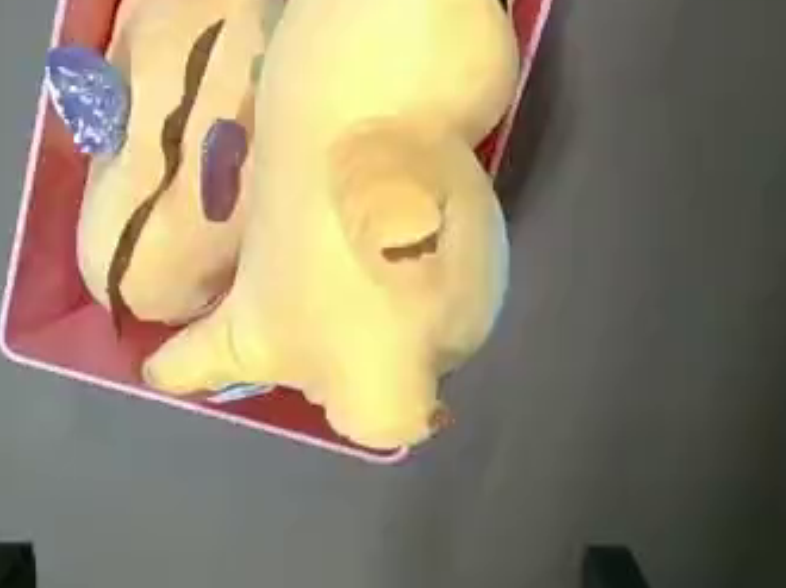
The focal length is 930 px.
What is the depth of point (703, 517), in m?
0.64
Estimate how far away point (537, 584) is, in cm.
65.6
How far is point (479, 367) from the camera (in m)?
0.62
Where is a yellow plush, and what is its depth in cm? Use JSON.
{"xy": [372, 265], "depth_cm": 38.0}
